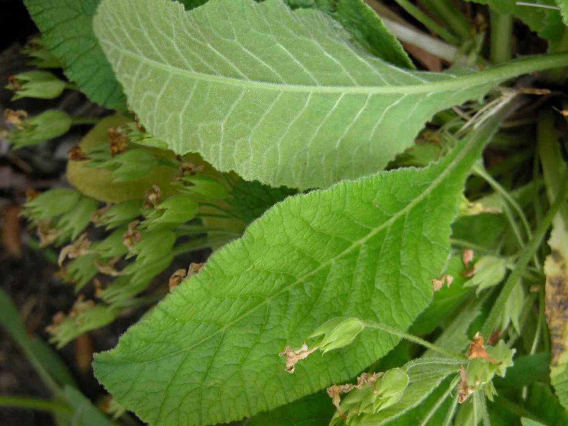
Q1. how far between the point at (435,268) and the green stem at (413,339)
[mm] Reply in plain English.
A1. That's roughly 34 millimeters.

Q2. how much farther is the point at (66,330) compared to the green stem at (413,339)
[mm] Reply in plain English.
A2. Roughly 79 millimeters farther from the camera.

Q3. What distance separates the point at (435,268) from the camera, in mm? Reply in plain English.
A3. Close to 243 millimeters.

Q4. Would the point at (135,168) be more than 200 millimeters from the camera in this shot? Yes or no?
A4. Yes.

